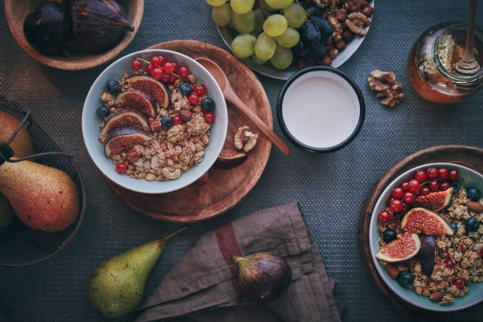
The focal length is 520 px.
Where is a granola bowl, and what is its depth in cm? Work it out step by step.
Location: (155, 124)
Edges: (82, 130), (227, 116)
Span in the image = sqrt((227 - 82)^2 + (130 - 116)^2) = 146 px
True span: about 14.8 cm
Distance = focal length * true span / span in the image = 520 * 14.8 / 146 = 52.7 cm
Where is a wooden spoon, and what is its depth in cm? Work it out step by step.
Location: (239, 102)
Edges: (200, 57), (286, 154)
Span in the image = sqrt((286 - 200)^2 + (154 - 57)^2) = 130 px
True span: about 13.8 cm
Distance = focal length * true span / span in the image = 520 * 13.8 / 130 = 55.2 cm
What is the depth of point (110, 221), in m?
0.579
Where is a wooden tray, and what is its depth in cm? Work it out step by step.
Location: (216, 179)
Edges: (188, 220), (241, 64)
Span in the image = sqrt((241 - 188)^2 + (220 - 64)^2) = 165 px
True span: about 17.7 cm
Distance = focal length * true span / span in the image = 520 * 17.7 / 165 = 55.8 cm
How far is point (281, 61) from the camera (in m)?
0.550
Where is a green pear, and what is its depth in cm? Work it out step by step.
Location: (124, 278)
Edges: (95, 308), (185, 226)
Span in the image = sqrt((185 - 95)^2 + (308 - 226)^2) = 122 px
True span: about 12.7 cm
Distance = focal length * true span / span in the image = 520 * 12.7 / 122 = 54.1 cm
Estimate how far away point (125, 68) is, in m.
0.527
